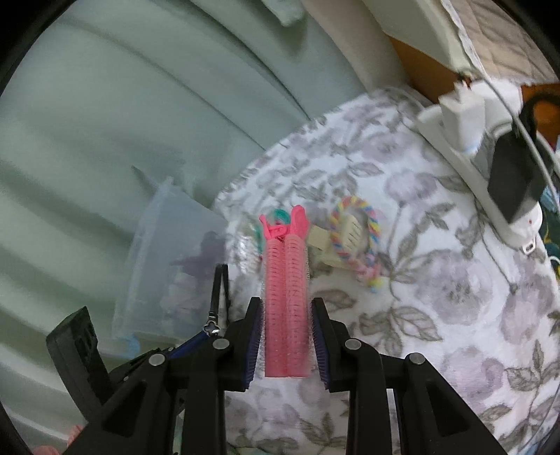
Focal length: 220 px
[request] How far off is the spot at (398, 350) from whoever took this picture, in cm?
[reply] 15.2 centimetres.
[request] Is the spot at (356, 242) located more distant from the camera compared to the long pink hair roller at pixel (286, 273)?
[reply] Yes.
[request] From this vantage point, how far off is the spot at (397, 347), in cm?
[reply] 15.3 centimetres.
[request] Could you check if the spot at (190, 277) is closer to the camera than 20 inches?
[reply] Yes.
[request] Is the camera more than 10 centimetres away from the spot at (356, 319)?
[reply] Yes.
